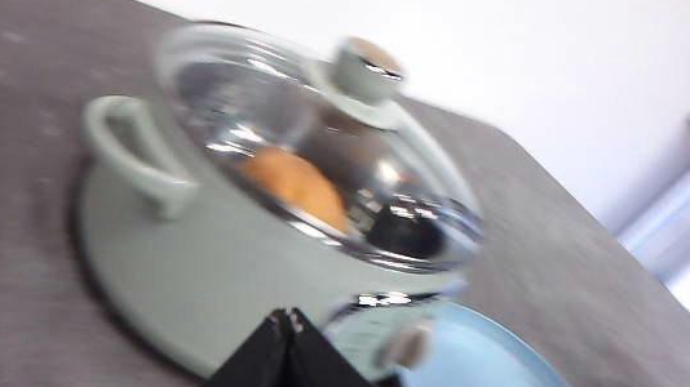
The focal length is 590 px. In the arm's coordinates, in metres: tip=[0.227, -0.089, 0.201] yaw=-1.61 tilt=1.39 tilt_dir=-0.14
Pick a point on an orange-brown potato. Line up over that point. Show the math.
Orange-brown potato: pixel (296, 185)
Where the gripper would land: below the image
Offset right in the image ≈ 0.049 m
Offset up in the image ≈ 0.225 m
Image right, in the arm's axes = (cos(yaw), sin(yaw)) = (cos(-1.61), sin(-1.61)) = (-0.039, -0.999)
Image up, in the arm's axes = (-sin(yaw), cos(yaw)) = (0.999, -0.039)
Move = offset right × image right + offset up × image up = 0.049 × (-0.039, -0.999) + 0.225 × (0.999, -0.039) = (0.223, -0.058) m
New position = tip + move = (0.227, -0.089) + (0.223, -0.058) = (0.450, -0.147) m
Length of the move = √(0.223² + (-0.058)²) = 0.230 m
Lined up before moving (within 0.02 m)? 0.230 ≥ 0.02, so no
